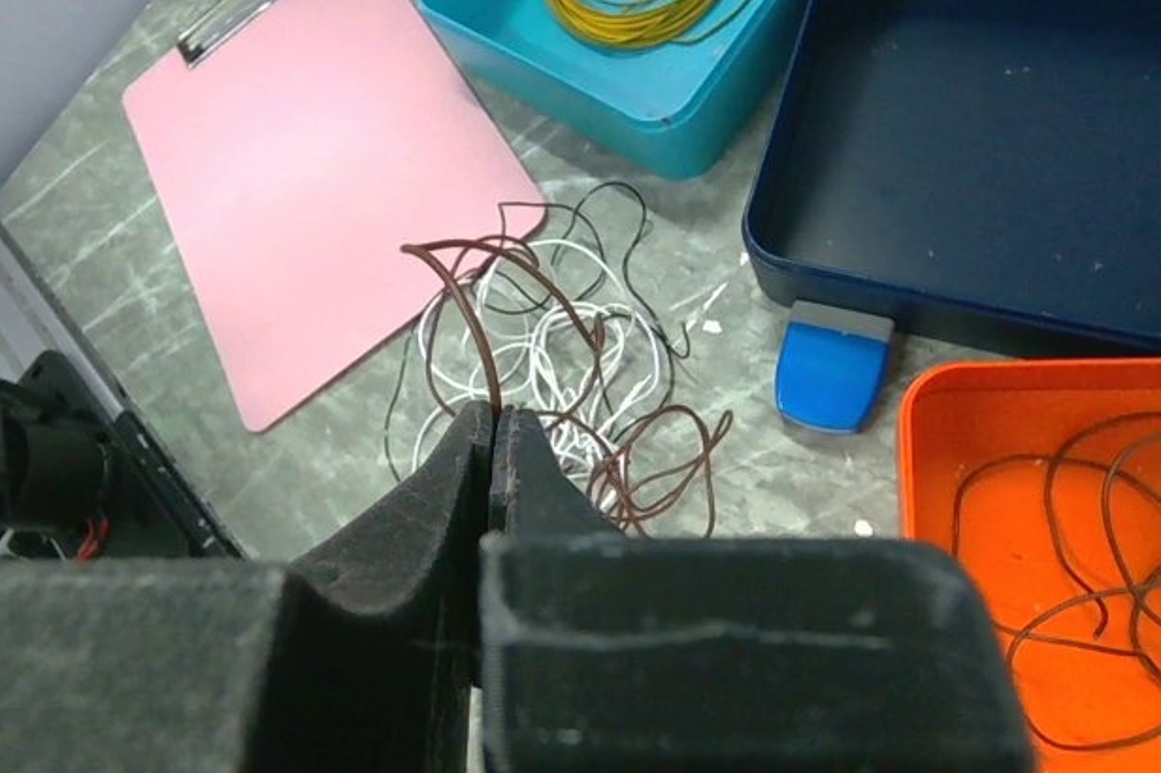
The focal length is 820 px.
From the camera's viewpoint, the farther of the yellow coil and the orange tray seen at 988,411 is the yellow coil.
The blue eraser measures 4.2 centimeters across.
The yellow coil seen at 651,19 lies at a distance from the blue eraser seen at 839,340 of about 20.7 centimeters.
